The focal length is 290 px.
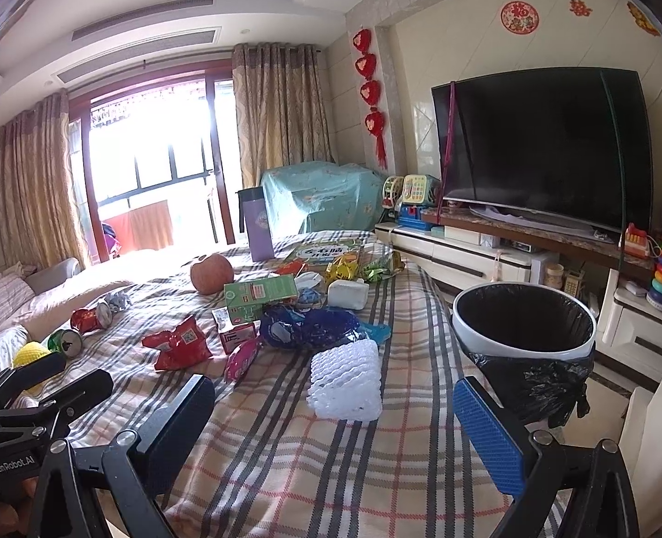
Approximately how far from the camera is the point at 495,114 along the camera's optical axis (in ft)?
3.601

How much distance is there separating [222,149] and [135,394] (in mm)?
2692

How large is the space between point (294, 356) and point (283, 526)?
8.02 inches

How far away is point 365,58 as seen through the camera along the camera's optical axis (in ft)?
6.020

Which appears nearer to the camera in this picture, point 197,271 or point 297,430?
point 297,430

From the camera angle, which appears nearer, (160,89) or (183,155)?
(160,89)

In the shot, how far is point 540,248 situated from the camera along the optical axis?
1.075 m

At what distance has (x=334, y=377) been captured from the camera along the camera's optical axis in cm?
21.5

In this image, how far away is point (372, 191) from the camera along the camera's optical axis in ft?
6.509

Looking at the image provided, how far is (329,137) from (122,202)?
263.8 centimetres

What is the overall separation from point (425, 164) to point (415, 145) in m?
0.177

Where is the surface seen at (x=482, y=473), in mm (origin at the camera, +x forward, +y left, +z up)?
(143, -110, -144)

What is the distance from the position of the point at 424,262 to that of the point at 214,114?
2.348m

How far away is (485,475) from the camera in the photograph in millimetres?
141

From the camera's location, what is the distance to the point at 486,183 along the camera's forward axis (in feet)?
4.278

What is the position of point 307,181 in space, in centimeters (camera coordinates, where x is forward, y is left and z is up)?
(216.5, 18.0, 69.1)

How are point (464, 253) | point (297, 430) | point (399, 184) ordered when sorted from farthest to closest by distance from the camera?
point (399, 184) > point (464, 253) > point (297, 430)

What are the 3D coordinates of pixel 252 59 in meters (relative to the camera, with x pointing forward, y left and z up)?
(2.140, 0.751, 2.054)

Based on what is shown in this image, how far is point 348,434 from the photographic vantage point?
20.5 centimetres

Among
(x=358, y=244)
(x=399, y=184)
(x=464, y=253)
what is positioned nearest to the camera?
(x=358, y=244)

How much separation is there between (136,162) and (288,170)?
200.5 cm

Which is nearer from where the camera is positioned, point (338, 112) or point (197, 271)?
point (197, 271)

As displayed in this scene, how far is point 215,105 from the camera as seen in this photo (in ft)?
7.547
